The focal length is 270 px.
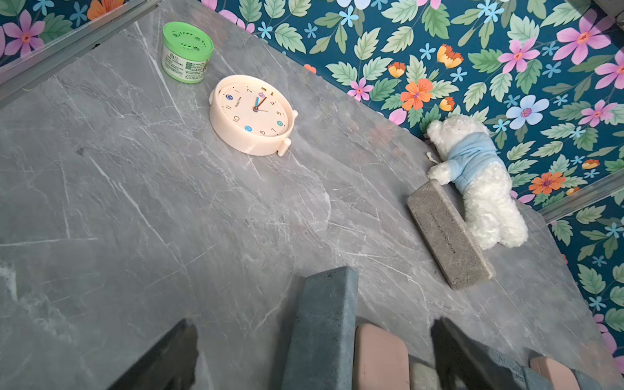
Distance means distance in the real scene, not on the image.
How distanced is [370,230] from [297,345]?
0.219 meters

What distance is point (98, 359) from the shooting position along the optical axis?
0.230 m

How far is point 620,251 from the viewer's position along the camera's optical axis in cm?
67.4

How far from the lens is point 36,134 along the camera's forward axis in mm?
288

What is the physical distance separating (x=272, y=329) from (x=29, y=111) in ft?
1.106

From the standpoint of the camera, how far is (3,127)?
278mm

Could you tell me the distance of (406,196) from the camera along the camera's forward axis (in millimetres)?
531

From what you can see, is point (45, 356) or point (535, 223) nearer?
point (45, 356)

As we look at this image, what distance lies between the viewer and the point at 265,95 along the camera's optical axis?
438mm

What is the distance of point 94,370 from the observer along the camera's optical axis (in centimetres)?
22.6

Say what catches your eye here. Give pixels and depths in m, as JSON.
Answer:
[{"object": "green jar", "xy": [187, 54], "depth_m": 0.378}]

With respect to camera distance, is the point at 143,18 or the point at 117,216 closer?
the point at 117,216

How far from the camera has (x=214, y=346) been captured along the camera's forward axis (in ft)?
0.883

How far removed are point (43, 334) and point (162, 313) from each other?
0.080 meters

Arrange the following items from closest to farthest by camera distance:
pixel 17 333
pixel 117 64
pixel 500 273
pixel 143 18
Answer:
1. pixel 17 333
2. pixel 117 64
3. pixel 143 18
4. pixel 500 273

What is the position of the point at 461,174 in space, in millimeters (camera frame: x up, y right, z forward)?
(43, 334, 597)

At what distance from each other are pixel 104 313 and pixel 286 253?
0.590ft

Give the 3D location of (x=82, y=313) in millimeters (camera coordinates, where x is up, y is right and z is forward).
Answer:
(-91, -189, 239)
